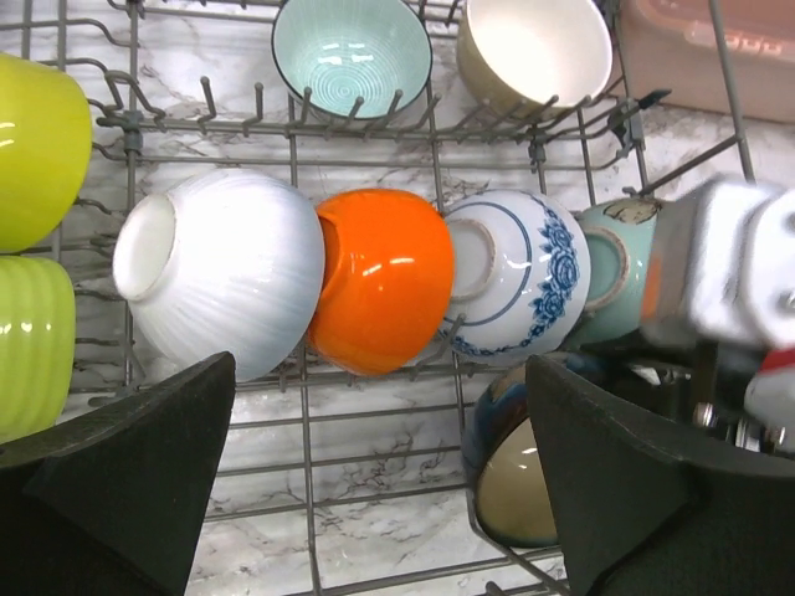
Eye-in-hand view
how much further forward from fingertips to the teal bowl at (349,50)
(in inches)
11.9 in
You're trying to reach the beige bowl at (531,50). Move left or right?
right
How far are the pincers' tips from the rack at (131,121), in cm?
28.8 cm
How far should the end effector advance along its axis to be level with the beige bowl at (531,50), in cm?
29.1 cm
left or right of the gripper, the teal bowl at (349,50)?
left
